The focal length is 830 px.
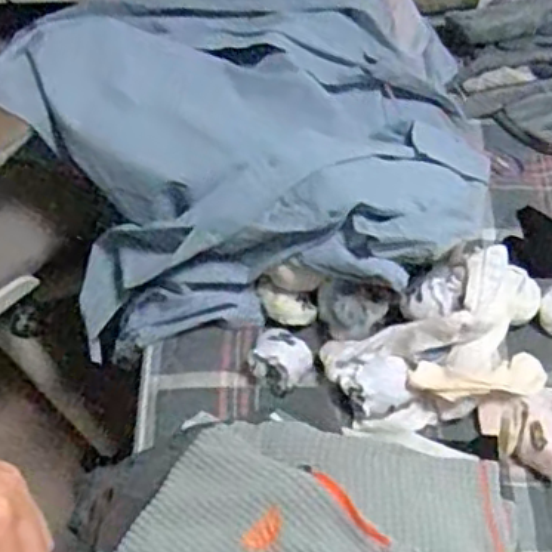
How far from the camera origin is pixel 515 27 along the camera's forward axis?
1.101m

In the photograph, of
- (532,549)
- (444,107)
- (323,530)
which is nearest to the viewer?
(323,530)

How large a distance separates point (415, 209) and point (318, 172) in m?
0.103

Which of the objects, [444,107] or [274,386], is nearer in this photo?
[274,386]

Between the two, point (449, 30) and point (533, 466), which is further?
point (449, 30)

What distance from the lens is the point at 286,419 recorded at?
78.0 cm

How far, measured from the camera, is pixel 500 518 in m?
0.701

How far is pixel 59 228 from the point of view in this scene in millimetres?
1152

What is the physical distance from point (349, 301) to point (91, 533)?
325 millimetres

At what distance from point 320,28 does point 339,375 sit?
1.495 ft

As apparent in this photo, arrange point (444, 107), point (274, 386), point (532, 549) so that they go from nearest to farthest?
point (532, 549) < point (274, 386) < point (444, 107)

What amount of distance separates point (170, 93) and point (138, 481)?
40.1 centimetres

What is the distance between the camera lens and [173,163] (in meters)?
0.890

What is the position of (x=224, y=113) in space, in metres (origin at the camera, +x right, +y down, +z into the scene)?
(-0.051, -0.173, 0.911)

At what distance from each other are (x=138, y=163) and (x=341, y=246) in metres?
0.233

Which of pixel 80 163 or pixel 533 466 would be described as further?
pixel 80 163

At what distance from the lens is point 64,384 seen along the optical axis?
1.370m

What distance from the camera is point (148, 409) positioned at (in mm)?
898

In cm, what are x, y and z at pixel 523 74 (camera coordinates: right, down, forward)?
(33.2, -27.3, 108.5)

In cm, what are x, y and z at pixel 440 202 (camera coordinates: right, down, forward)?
(16.4, -7.4, 81.9)

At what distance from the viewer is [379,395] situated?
84.9cm

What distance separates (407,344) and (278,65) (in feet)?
1.240

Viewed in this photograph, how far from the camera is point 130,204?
92.2 cm
